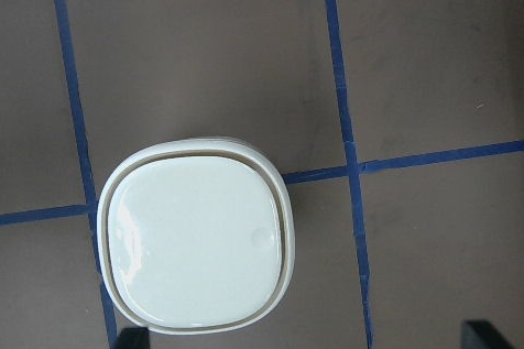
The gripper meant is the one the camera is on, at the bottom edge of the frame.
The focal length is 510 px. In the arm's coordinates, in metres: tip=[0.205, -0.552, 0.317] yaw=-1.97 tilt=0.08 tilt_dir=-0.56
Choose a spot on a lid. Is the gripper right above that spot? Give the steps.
Lid: pixel (194, 238)
Going straight down, the gripper lands at: (280, 233)
Error right in the picture ~ -0.058 m
Error up in the picture ~ -0.002 m
Picture right, in the arm's axes = (cos(yaw), sin(yaw)) = (cos(-1.97), sin(-1.97)) = (-0.389, -0.921)
Picture up, in the arm's axes = (-sin(yaw), cos(yaw)) = (0.921, -0.389)
Move = error right * picture right + error up * picture up = -0.058 * (-0.389, -0.921) + (-0.002) * (0.921, -0.389) = (0.021, 0.054) m
Target = tip + move = (0.205, -0.552) + (0.021, 0.054) = (0.226, -0.498) m
Length of the move = sqrt(0.021**2 + 0.054**2) = 0.058 m
Lined up (within 0.02 m)? 0.058 >= 0.02, so no
